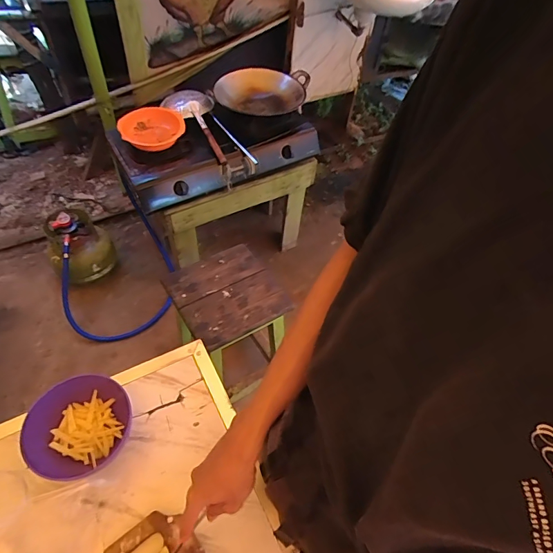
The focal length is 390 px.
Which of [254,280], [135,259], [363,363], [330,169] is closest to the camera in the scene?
[363,363]

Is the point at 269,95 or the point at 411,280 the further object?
the point at 269,95

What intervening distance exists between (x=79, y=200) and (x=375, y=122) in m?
1.960

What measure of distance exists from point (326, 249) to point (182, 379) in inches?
53.73

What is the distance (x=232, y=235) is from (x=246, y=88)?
726 mm

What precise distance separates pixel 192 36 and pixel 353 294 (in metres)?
1.773

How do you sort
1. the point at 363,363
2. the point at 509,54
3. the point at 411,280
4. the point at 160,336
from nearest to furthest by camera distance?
the point at 509,54 < the point at 411,280 < the point at 363,363 < the point at 160,336

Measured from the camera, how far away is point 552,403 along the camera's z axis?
0.181 m

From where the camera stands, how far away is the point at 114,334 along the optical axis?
155.5 cm

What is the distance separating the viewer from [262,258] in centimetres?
188.6

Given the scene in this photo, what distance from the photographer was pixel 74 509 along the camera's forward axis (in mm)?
498

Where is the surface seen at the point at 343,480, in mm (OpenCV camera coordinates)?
(59, 181, 343)

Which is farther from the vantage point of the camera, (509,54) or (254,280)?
(254,280)

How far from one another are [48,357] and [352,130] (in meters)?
2.164

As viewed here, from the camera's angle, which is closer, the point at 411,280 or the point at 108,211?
the point at 411,280

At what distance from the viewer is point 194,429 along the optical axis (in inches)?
25.60

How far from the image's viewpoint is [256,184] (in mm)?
1419

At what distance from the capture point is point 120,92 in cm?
167.7

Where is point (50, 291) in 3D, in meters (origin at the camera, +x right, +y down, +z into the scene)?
(-0.979, 0.064, 1.668)

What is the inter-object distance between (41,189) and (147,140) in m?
1.008

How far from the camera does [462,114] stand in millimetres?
239

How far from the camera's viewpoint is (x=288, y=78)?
1.447 m

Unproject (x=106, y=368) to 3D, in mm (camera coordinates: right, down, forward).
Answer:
(-649, 350, 1475)
